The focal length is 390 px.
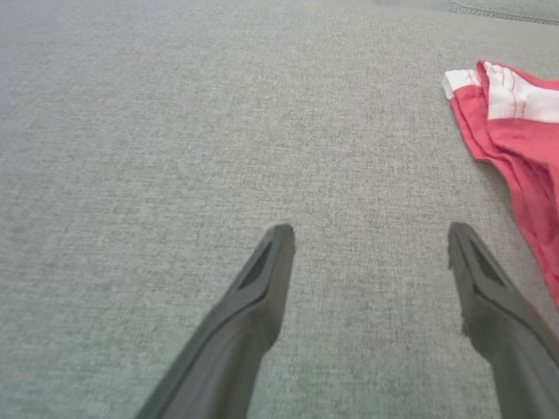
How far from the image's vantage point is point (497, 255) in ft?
0.426

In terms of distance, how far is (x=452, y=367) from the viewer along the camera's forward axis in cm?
10.8

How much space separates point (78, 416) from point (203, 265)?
51 millimetres

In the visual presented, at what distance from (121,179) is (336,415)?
0.120 metres

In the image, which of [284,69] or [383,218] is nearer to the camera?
[383,218]

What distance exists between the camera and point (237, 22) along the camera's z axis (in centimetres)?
28.1

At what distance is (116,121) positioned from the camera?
7.70 inches

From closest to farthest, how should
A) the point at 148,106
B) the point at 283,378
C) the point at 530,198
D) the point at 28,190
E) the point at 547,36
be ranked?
1. the point at 283,378
2. the point at 530,198
3. the point at 28,190
4. the point at 148,106
5. the point at 547,36

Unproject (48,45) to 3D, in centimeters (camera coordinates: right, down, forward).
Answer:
(-13.6, -9.9, 26.3)

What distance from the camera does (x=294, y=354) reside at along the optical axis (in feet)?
0.383

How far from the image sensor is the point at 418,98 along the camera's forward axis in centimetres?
19.8

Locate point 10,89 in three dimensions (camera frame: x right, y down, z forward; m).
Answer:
(-0.133, -0.061, 0.224)

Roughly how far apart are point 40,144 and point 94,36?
0.116 metres

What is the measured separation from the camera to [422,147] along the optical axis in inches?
6.68

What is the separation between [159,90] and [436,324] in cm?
17.5

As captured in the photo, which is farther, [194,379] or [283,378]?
[283,378]

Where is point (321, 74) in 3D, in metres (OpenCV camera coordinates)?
(0.024, -0.076, 0.218)

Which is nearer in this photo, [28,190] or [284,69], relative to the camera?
[28,190]

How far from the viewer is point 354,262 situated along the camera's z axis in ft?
0.439

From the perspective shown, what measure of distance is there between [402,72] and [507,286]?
6.97 inches

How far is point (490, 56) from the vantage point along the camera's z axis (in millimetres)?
234

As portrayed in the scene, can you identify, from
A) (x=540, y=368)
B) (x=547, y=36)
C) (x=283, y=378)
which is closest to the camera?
(x=540, y=368)

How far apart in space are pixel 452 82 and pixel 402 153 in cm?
6.0
